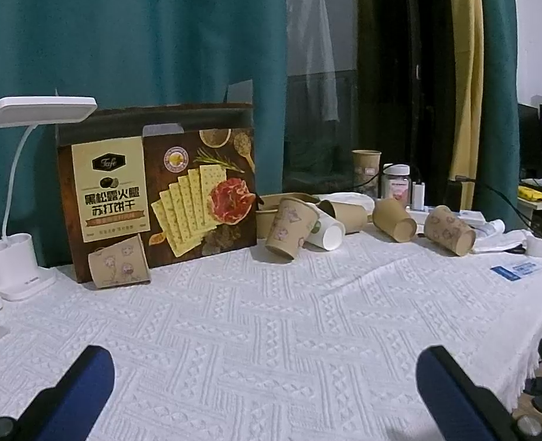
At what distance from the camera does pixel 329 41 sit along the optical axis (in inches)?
59.68

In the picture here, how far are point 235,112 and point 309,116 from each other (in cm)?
107.5

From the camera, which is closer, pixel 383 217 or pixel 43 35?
pixel 43 35

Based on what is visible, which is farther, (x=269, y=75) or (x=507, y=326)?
(x=269, y=75)

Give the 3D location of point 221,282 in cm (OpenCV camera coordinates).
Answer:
(-7.4, 9.2, 52.4)

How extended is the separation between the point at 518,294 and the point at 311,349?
0.350 metres

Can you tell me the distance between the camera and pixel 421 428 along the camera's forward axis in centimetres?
24.7

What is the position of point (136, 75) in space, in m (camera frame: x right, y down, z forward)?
(-0.245, -0.270, 0.595)

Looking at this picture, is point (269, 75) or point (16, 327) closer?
point (16, 327)

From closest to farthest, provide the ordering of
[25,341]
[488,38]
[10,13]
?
[25,341] → [10,13] → [488,38]

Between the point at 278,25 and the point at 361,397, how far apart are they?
0.664 meters

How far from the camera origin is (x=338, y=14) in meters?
1.453

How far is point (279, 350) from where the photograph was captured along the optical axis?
365 mm

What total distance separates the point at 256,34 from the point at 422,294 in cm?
56.2

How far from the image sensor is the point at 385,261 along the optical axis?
0.589 meters

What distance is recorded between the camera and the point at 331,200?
700 mm

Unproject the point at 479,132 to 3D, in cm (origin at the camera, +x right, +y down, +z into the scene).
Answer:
(74.9, -32.9, 111.9)

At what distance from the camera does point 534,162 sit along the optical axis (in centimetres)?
151.5

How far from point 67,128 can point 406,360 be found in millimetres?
538

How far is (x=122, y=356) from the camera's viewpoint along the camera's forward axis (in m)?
0.344

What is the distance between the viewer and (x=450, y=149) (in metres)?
1.178

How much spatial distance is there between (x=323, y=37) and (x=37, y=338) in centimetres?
162.8

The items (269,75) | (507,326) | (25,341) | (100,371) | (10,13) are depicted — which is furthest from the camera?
(269,75)
